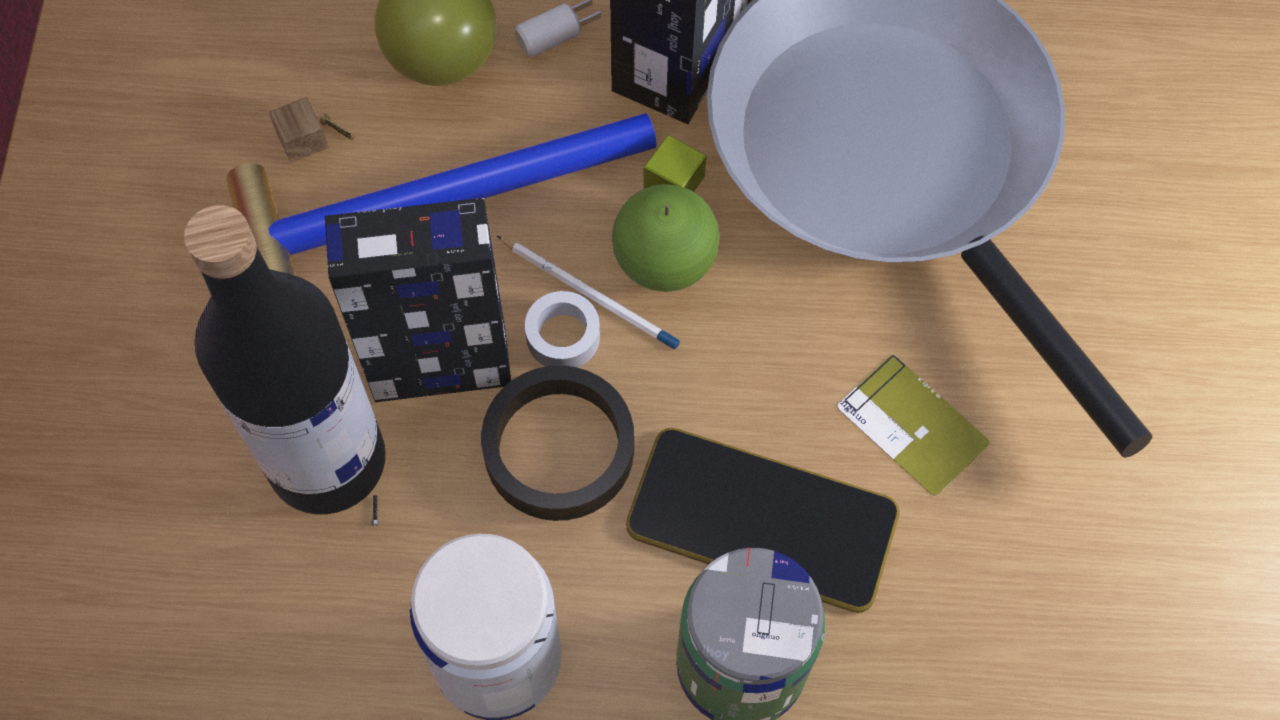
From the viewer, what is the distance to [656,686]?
97.7 centimetres

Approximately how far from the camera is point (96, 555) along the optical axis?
1.007 meters

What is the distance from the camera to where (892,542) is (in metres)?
1.015

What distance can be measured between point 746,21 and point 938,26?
143 mm

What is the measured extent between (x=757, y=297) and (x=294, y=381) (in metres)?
0.354

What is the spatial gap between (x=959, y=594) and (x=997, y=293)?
19.2 cm

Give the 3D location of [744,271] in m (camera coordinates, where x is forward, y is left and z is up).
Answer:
(1.090, -0.070, 0.059)

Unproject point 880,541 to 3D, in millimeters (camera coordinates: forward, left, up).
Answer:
(1006, -149, -112)

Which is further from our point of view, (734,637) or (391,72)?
(391,72)

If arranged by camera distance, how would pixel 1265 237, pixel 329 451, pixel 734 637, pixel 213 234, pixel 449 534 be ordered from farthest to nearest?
1. pixel 1265 237
2. pixel 449 534
3. pixel 329 451
4. pixel 734 637
5. pixel 213 234

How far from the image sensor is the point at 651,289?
3.477 feet

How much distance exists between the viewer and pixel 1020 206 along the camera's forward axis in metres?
1.067

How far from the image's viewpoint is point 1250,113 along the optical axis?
1.143 m

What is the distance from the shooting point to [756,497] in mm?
1017

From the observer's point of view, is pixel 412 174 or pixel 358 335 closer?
pixel 358 335

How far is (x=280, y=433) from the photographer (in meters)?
0.890

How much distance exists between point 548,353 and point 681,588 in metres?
0.173
